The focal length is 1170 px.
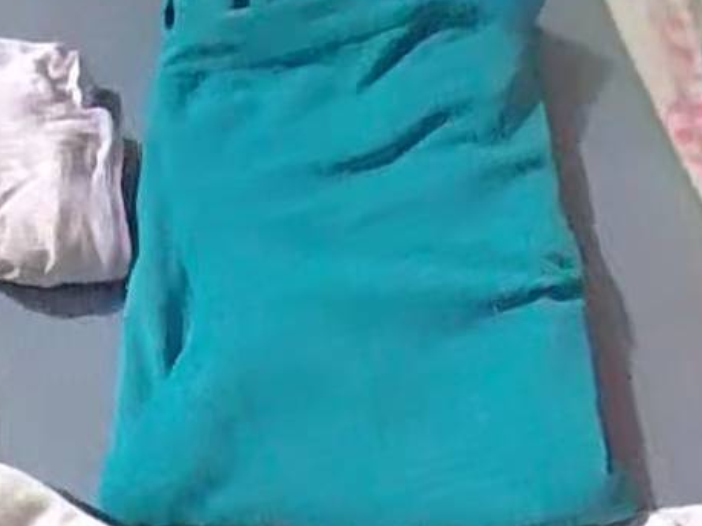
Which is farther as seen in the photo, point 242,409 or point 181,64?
point 181,64

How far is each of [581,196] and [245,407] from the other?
253 millimetres

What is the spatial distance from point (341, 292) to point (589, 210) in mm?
182

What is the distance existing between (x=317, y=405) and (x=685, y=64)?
0.301m

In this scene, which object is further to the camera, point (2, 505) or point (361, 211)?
point (361, 211)

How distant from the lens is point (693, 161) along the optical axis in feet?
2.173

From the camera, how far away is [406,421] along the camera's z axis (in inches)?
20.80

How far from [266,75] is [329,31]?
0.041 metres

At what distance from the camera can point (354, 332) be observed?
0.543 metres

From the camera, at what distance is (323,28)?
62.2 cm

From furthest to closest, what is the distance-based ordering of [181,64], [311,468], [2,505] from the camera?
[181,64], [311,468], [2,505]

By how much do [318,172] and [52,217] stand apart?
135 millimetres

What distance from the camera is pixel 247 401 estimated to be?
519mm

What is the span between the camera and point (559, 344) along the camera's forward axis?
0.543 m

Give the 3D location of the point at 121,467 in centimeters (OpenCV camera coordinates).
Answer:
(-9.9, 8.9, 50.4)

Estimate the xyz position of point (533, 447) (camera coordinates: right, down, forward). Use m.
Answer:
(0.077, 0.079, 0.520)

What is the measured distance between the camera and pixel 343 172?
0.583m

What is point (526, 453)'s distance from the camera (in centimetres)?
52.0

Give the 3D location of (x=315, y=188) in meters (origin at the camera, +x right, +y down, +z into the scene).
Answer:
(-0.017, -0.036, 0.577)

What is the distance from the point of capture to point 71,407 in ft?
1.749

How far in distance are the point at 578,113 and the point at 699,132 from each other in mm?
64

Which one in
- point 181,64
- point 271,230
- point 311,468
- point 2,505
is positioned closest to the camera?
point 2,505
